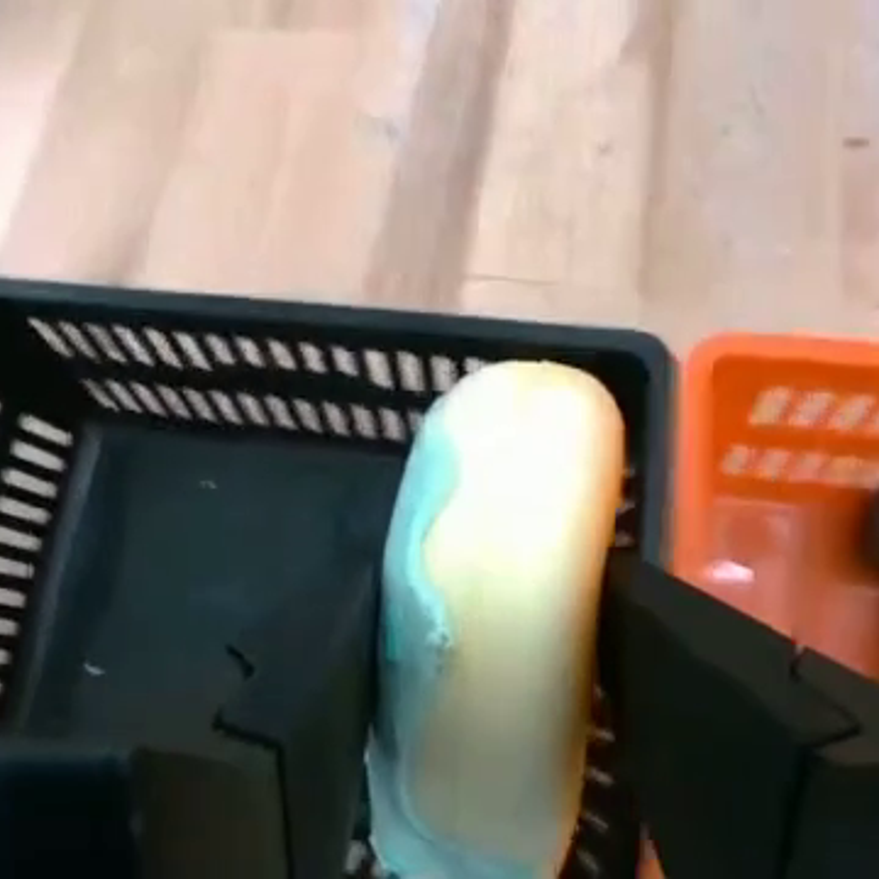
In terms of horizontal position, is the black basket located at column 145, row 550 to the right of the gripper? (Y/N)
N
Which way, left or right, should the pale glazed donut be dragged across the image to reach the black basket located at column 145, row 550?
left
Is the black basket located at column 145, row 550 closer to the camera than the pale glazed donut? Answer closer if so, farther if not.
farther
